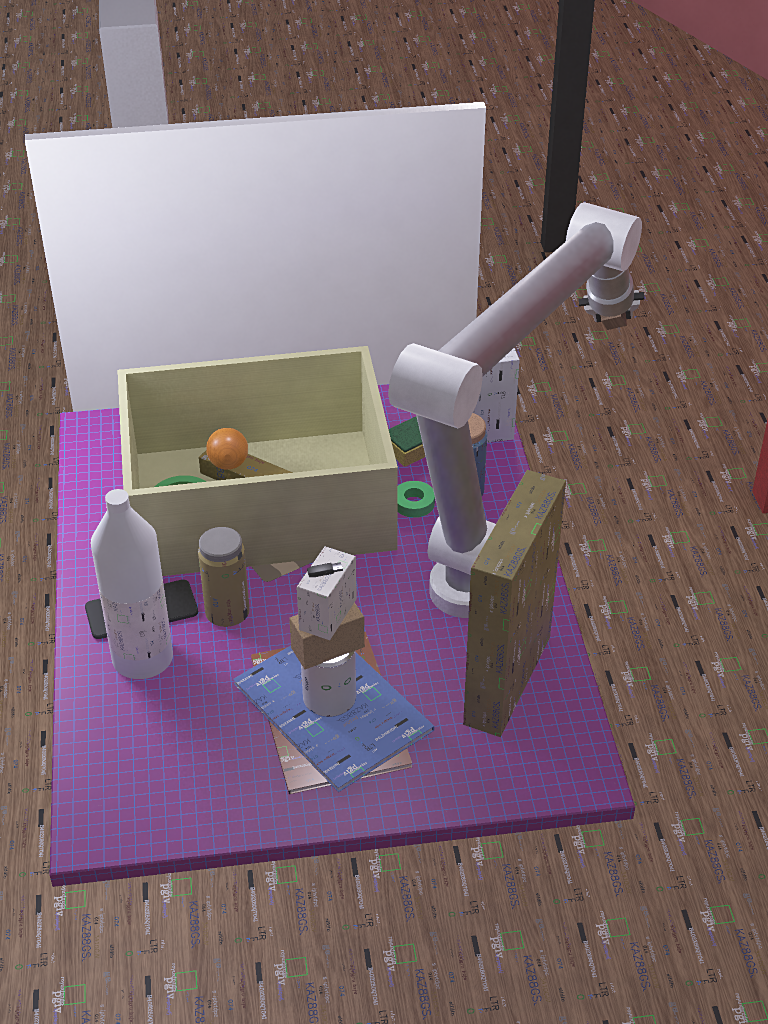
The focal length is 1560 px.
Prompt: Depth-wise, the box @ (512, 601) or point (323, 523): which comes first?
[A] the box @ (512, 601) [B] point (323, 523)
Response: A

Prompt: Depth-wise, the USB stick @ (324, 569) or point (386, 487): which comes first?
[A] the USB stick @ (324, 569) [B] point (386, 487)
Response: A

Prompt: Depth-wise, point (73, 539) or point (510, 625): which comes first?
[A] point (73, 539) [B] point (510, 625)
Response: B

